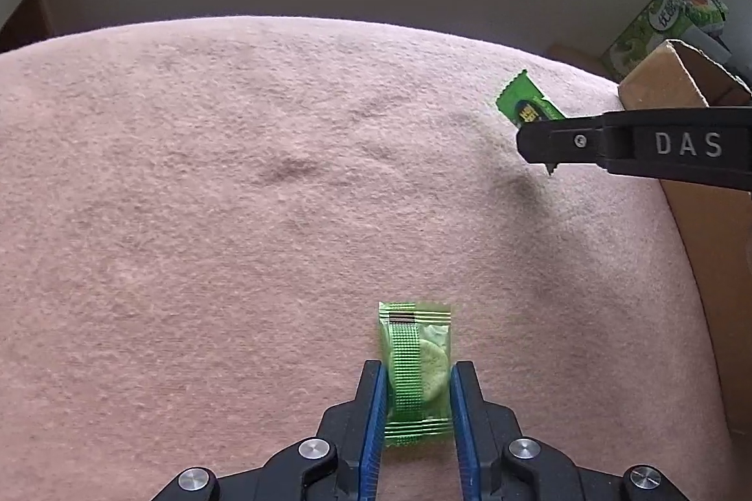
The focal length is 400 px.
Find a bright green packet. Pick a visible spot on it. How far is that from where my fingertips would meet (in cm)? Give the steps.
Where the fingertips would meet: at (417, 374), depth ≈ 13.1 cm
Bright green packet: at (416, 374), depth ≈ 12.5 cm
Ahead = object depth − fingertip depth = 12.5 − 13.1 = -0.6 cm
Right of the fingertips ≈ 0.0 cm
Down from the fingertips ≈ -0.2 cm
Total distance = √(ahead² + right² + down²) = √((-0.6)² + 0.0² + (-0.2)²) = 0.6 cm
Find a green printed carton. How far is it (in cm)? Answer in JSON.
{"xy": [663, 28], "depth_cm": 58.0}
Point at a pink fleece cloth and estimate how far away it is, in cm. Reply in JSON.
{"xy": [181, 242], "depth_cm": 12.1}
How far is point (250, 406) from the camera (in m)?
0.112
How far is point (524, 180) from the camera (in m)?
0.180
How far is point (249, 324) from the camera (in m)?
0.121
